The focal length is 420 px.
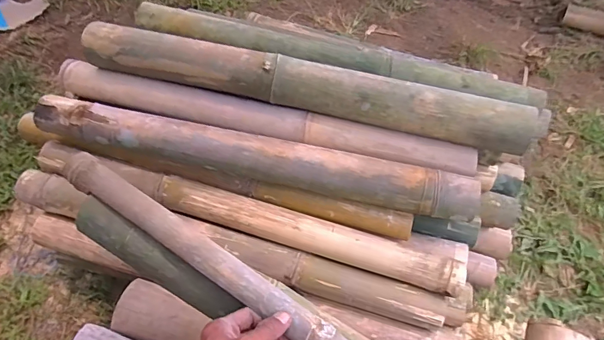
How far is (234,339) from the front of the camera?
0.386m

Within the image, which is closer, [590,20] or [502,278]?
[502,278]

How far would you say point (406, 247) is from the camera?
2.072 feet

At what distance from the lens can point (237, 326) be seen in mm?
430

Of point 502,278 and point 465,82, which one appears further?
point 502,278

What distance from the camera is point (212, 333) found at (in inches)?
15.68

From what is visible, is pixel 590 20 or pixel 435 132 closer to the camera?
pixel 435 132

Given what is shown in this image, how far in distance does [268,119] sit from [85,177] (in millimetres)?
275

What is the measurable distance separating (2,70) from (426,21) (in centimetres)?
116.8

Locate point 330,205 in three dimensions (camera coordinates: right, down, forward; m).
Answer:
(0.043, 0.054, 0.646)

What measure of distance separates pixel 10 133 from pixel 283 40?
0.661 meters

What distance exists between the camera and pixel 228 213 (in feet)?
2.099

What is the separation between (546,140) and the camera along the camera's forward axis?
1.102m

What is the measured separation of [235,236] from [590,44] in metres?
1.388

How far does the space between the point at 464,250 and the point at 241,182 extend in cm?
36.5

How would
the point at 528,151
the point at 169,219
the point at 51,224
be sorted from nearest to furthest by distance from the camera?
the point at 169,219 < the point at 51,224 < the point at 528,151

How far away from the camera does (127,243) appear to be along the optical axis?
490 millimetres

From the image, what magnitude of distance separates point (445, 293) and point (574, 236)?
19.15 inches

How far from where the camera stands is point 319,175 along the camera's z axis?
24.37 inches

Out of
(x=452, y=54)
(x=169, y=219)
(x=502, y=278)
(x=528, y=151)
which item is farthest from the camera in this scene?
(x=452, y=54)

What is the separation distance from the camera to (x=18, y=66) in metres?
1.030

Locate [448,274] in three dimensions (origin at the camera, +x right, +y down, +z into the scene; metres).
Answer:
(0.208, 0.149, 0.597)

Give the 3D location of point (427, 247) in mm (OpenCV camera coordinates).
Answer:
(193, 119, 650)
